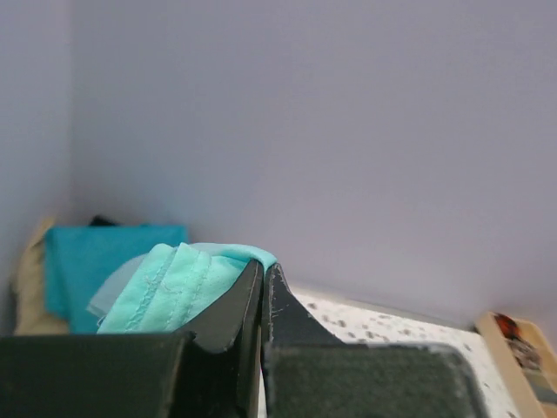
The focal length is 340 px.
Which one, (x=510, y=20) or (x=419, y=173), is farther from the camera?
(x=419, y=173)

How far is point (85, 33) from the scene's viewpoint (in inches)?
18.89

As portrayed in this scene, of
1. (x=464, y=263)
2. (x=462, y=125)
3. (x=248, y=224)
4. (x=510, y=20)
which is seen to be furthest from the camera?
(x=464, y=263)

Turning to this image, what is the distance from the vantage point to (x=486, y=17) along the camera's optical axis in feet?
1.544

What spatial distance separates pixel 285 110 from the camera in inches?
21.84

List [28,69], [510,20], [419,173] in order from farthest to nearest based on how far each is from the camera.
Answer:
[419,173] → [510,20] → [28,69]

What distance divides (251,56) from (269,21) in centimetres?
5.4

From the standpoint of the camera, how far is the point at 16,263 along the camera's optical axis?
0.526 metres

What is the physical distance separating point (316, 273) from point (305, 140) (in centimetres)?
34.8

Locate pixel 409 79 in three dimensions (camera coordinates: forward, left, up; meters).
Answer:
(0.525, -0.195, 0.206)

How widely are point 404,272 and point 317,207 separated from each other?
29.6 cm

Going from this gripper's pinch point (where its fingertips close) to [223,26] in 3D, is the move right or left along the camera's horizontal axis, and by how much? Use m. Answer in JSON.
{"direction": "left", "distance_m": 0.078}

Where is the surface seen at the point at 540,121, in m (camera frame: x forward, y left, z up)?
(0.569, -0.436, 0.153)

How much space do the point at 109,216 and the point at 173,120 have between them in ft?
0.908

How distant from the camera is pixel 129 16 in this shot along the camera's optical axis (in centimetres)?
46.6

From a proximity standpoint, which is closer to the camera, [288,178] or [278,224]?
[288,178]

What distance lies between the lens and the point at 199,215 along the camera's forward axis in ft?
2.288

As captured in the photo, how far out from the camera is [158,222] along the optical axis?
0.710 m

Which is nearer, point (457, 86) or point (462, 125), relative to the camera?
point (457, 86)

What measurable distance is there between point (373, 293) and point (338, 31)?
2.017ft

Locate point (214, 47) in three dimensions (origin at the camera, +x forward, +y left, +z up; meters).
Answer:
(0.493, 0.102, 0.240)

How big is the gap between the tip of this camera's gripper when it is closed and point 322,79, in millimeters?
445

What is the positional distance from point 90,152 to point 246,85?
312 mm

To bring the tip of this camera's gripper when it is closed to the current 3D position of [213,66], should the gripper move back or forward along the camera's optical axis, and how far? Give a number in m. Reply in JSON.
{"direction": "forward", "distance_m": 0.362}

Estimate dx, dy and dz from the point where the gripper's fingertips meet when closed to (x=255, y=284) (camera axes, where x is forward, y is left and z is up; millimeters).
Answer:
(-37, 1, 1)

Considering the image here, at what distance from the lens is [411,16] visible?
0.470 m

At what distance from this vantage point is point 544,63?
51.0 cm
